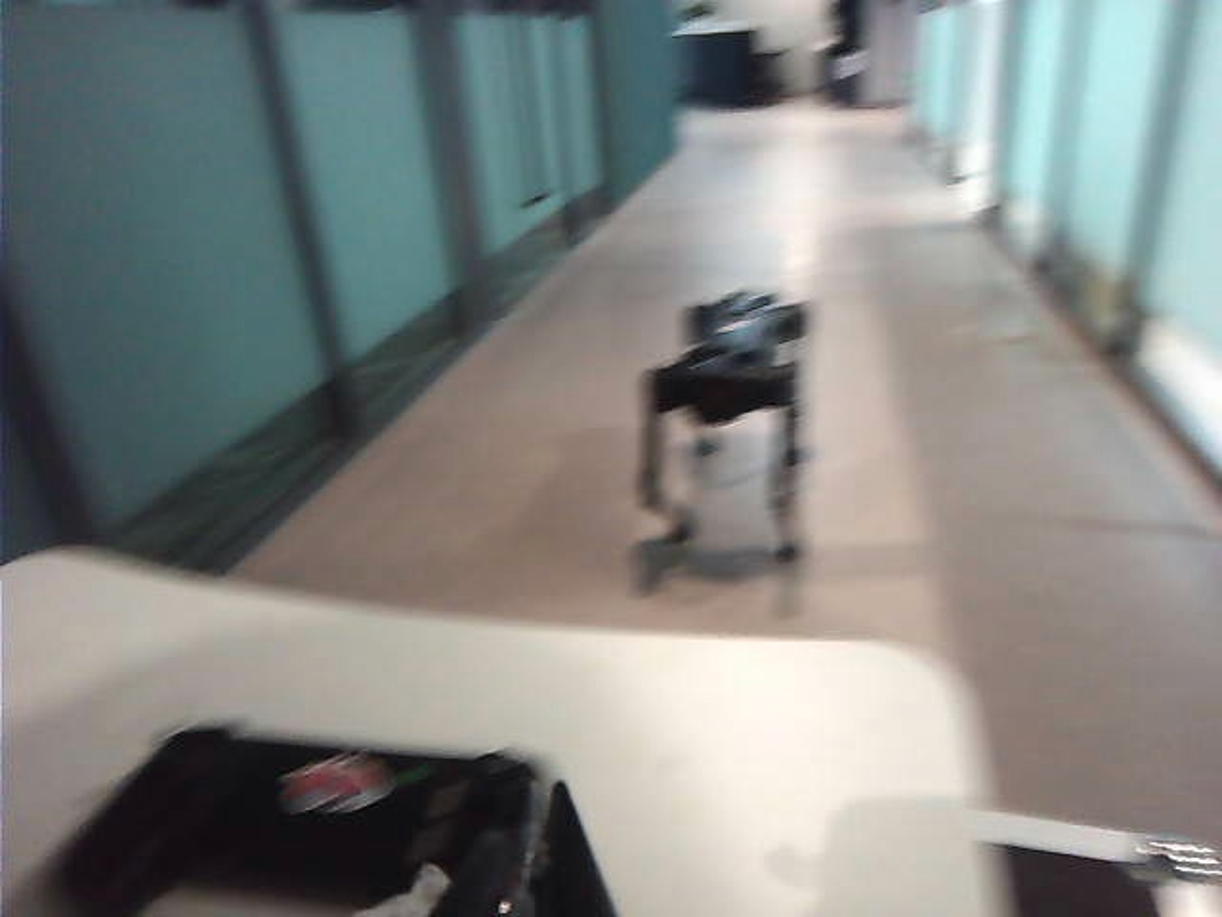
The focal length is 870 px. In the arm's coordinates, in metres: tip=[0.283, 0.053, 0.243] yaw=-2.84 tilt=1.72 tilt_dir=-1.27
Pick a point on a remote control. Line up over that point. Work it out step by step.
Remote control: at (287, 824)
Where the gripper would land: below the picture
Gap right in the picture: about -0.170 m
Gap up in the picture: about 0.244 m
Picture right, in the arm's axes = (cos(yaw), sin(yaw)) = (cos(-2.84), sin(-2.84)) = (-0.955, -0.297)
Picture up, in the arm's axes = (-sin(yaw), cos(yaw)) = (0.297, -0.955)
Move = gap right * picture right + gap up * picture up = -0.170 * (-0.955, -0.297) + 0.244 * (0.297, -0.955) = (0.235, -0.183) m
New position = tip + move = (0.283, 0.053) + (0.235, -0.183) = (0.518, -0.130) m
Length of the move = sqrt(0.235^2 + (-0.183)^2) = 0.298 m
Lined up before moving (within 0.02 m)? 0.298 >= 0.02, so no
